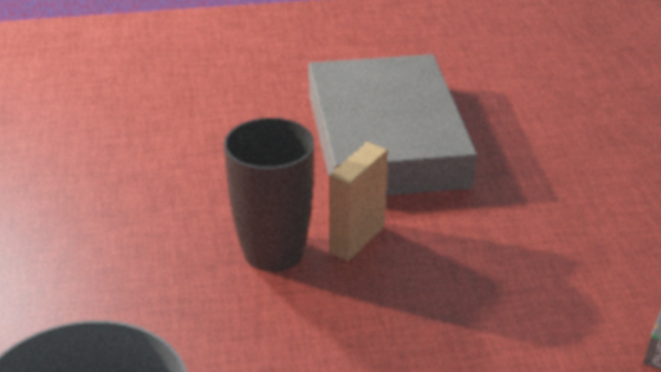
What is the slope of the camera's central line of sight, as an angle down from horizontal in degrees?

Approx. 37 deg.

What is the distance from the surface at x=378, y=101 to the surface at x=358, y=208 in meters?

Approx. 0.13 m.

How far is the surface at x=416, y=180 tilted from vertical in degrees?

Approx. 0 deg.

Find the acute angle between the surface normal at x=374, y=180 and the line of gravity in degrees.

Approx. 90 deg.

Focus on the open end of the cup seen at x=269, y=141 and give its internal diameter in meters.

Approx. 0.05 m.

